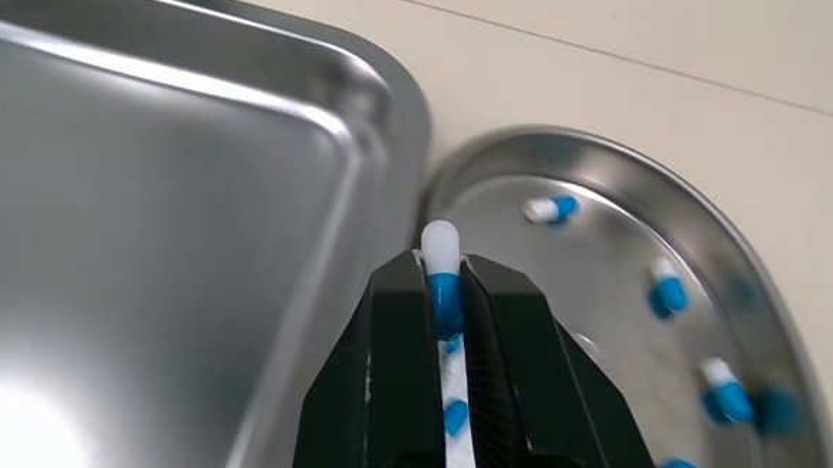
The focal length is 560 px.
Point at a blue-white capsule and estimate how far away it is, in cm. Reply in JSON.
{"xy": [728, 398], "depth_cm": 17.0}
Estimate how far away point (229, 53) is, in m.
0.20
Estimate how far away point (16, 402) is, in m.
0.14
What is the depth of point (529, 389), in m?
0.07
